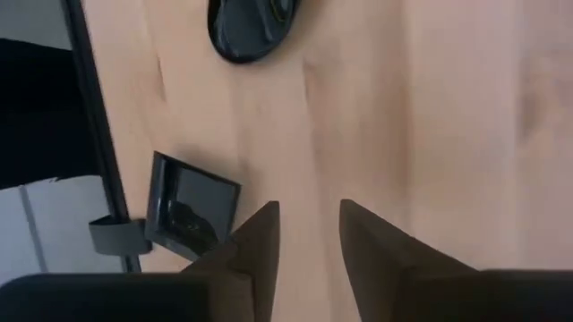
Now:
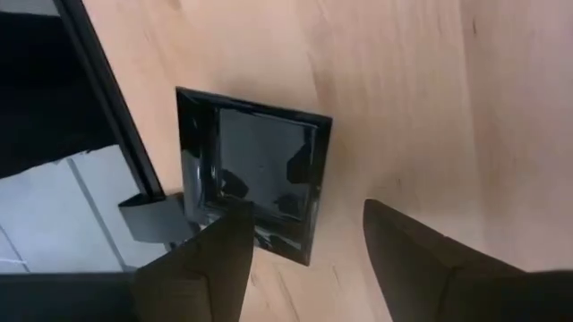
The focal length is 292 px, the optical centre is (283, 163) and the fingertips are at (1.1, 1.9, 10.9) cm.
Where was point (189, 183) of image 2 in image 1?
[151, 212]
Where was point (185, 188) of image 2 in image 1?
[148, 216]
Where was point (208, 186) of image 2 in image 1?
[164, 215]
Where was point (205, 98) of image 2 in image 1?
[172, 160]
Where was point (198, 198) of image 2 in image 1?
[156, 223]
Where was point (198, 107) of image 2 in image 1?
[165, 164]
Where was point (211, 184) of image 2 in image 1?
[166, 214]
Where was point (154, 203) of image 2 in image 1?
[121, 224]
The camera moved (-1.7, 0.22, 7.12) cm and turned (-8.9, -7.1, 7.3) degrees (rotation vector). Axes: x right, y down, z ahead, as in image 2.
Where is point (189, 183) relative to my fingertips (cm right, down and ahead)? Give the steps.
Match in image 1: (151, 212)
Lens distortion: small
With the camera's turn undone = (151, 212) rotated by (8.9, 7.1, -7.3) degrees = (198, 178)
Parallax in x = 198 - 189 = 9 px, too small to triangulate
Depth by eye ≈ 12.1 cm
Right of the camera = (x - centre x) · depth / focal length = (189 - 283) · 12.1 / 292 = -3.9 cm
Down from the camera = (y - centre y) · depth / focal length = (183 - 163) · 12.1 / 292 = 0.8 cm
From the fingertips = (right, down, depth) - fingertips = (-3.9, 0.8, 12.1) - (1.1, 1.9, 10.9) = (-5.0, -1.1, 1.2) cm
Is that point where the fingertips would close? maybe
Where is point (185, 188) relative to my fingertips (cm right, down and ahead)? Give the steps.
Match in image 1: (148, 216)
Lens distortion: small, but the parallax is too slight for a reliable depth
Depth by eye ≈ 12.2 cm
Right of the camera = (x - centre x) · depth / focal length = (185 - 283) · 12.2 / 292 = -4.1 cm
Down from the camera = (y - centre y) · depth / focal length = (188 - 163) · 12.2 / 292 = 1.0 cm
From the fingertips = (right, down, depth) - fingertips = (-4.1, 1.0, 12.2) - (1.1, 1.9, 10.9) = (-5.2, -0.9, 1.3) cm
Is that point where the fingertips would close? no
